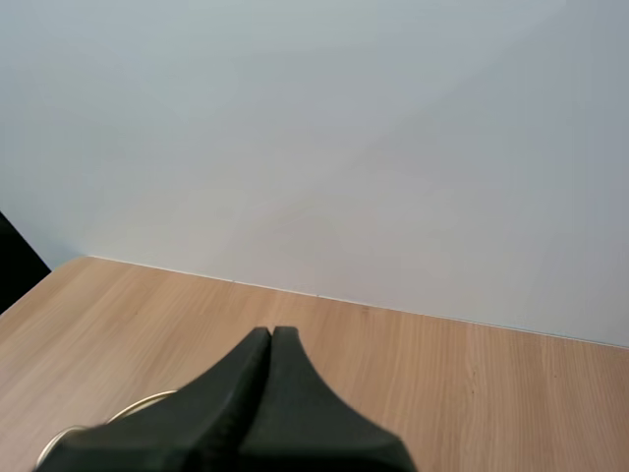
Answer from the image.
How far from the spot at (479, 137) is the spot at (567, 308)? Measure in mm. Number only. 235
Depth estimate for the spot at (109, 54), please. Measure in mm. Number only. 390
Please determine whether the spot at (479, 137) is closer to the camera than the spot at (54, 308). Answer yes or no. Yes
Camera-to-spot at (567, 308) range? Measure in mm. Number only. 422
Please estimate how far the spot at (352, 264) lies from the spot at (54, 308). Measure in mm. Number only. 478
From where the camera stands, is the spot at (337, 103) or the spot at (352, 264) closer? spot at (337, 103)
